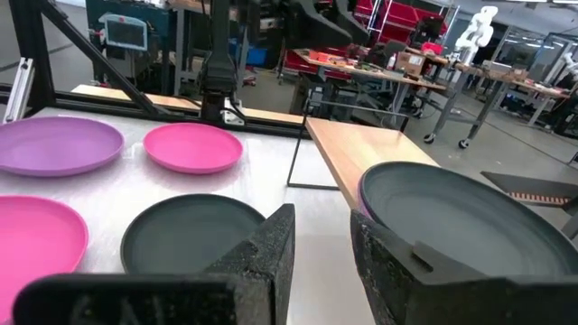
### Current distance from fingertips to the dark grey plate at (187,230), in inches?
13.5

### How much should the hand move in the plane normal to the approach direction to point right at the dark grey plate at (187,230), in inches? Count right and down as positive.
[-6.1, 6.9]

